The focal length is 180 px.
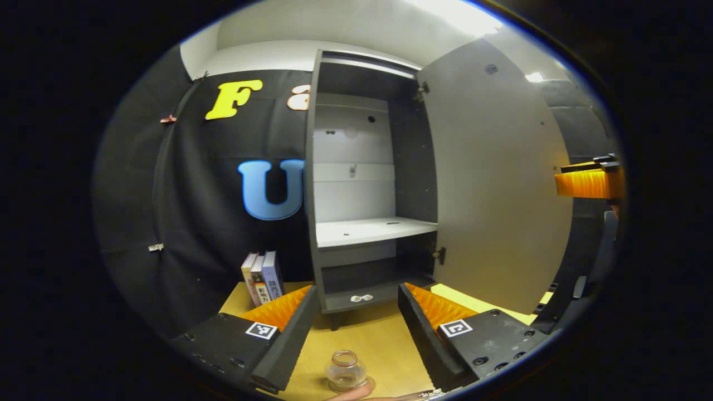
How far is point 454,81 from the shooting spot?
0.325m

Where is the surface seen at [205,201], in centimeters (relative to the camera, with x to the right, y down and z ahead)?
(-67.1, -0.6, 59.4)

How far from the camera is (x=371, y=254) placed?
69.1cm

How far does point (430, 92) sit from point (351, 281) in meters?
0.734

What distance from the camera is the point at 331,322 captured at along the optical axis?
41.3 centimetres

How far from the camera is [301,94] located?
795mm

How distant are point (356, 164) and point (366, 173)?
5.7 centimetres

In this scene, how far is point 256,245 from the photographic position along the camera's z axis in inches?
27.34

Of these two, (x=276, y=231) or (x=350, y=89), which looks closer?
(x=350, y=89)

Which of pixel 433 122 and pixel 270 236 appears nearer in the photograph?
pixel 433 122

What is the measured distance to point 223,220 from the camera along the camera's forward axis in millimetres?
633

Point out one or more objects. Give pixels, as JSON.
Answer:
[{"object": "coaster", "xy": [344, 389]}]

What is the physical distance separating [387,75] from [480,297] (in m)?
0.795

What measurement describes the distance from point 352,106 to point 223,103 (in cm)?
70.1

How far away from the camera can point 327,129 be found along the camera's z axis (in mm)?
653

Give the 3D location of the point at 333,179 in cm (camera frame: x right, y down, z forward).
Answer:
(-8.1, -10.1, 66.7)

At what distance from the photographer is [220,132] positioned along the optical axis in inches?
24.14

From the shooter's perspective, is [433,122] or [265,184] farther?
[265,184]
